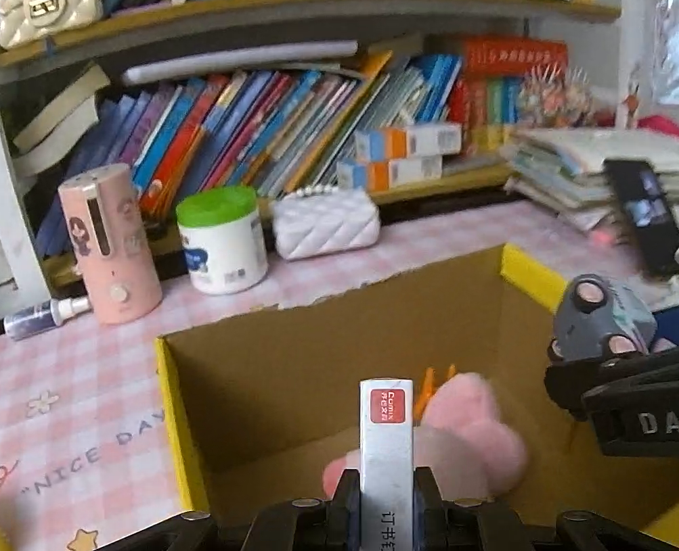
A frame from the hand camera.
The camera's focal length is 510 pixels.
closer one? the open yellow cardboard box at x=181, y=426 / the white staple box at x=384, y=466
The white staple box
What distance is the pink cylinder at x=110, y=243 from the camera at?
49.2 centimeters
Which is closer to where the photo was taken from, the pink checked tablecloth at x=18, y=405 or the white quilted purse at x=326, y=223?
The pink checked tablecloth
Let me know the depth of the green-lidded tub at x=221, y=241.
52.9 centimeters
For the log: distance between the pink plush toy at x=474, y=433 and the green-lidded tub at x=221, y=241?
35.2 centimeters
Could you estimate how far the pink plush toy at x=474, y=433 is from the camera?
26.9 centimeters
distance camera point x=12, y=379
46.3 centimeters
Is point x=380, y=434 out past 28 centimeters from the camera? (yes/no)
No
